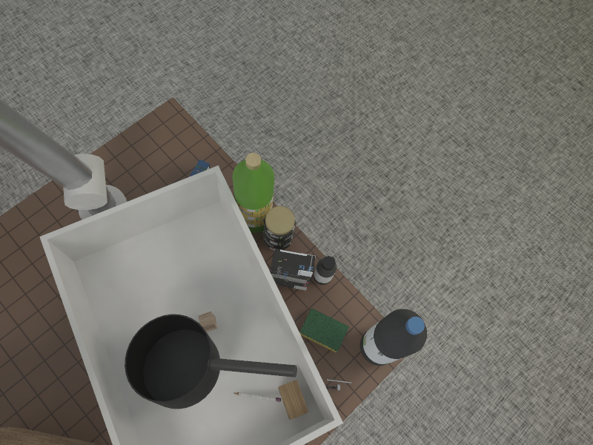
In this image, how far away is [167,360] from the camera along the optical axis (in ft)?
3.579

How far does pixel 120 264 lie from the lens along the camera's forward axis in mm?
1241

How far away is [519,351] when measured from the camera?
6.962ft

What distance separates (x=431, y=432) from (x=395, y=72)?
1643 mm

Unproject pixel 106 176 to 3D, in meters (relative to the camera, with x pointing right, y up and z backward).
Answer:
(-0.482, 0.117, -1.320)

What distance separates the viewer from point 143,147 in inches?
53.34

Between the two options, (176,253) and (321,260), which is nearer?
(321,260)

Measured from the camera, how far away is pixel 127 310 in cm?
120.5

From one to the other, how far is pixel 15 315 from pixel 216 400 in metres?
0.497

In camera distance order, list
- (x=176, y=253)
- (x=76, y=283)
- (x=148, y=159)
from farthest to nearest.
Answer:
(x=148, y=159) > (x=176, y=253) > (x=76, y=283)

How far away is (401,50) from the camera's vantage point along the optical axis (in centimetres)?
260.5

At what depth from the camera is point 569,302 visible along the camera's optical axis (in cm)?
221.0

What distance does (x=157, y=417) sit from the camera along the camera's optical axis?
113.0 centimetres

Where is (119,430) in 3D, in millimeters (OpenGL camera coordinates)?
(-338, -397, -994)

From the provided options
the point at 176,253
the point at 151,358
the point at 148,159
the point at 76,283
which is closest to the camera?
the point at 151,358

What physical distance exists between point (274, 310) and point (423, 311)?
3.728 ft

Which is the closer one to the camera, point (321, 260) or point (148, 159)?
point (321, 260)

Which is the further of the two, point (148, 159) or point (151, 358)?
point (148, 159)

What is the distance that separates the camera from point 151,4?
2596 mm

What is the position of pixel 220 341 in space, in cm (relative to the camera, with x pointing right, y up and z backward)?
(-17.4, -27.3, -119.5)

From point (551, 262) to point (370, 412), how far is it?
1032 mm

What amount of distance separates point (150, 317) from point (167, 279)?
94mm

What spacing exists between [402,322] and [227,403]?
45.1cm
